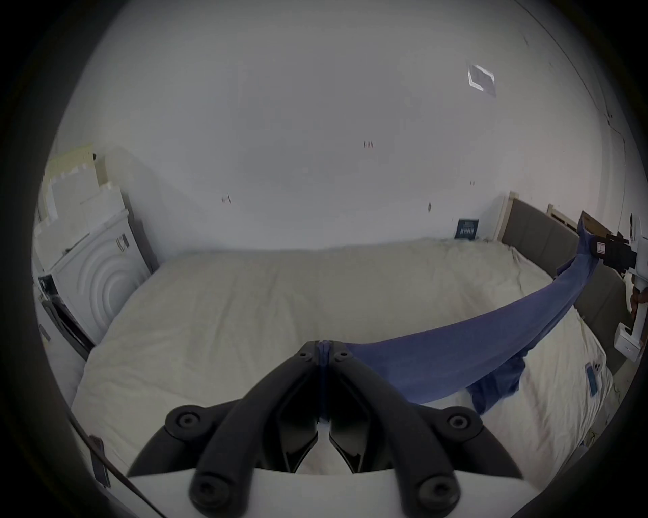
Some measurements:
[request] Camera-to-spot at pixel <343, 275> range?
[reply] 700 millimetres
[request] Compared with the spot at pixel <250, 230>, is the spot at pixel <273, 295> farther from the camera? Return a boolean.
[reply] false
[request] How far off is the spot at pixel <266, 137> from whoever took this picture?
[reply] 656 millimetres
